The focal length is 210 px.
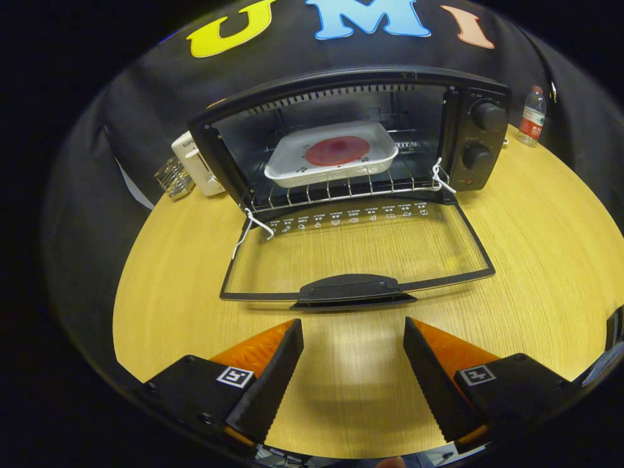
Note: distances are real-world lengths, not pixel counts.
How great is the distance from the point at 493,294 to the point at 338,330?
0.157m

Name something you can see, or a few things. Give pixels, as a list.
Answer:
- white tray (331,156)
- toaster oven (351,136)
- wooden table (552,259)

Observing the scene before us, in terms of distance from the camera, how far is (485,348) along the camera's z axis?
0.110 metres

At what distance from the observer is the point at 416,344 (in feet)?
0.323

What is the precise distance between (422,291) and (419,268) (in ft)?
0.090

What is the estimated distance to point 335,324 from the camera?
0.174 m

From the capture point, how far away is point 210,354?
17.6 centimetres

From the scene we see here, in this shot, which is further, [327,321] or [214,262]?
[214,262]

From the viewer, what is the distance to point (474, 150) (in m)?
0.154

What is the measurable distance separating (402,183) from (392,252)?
86 mm

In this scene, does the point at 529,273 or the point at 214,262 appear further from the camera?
the point at 214,262

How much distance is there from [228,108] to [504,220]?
33.1 centimetres

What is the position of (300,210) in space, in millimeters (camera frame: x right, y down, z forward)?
(-15, -33, 257)

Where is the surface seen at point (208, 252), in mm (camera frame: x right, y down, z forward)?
(-151, 29, 276)

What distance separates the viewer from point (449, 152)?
17.4cm

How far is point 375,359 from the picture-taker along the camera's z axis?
0.469 ft

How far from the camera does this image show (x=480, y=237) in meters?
0.176

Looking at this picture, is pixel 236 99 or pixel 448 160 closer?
pixel 236 99
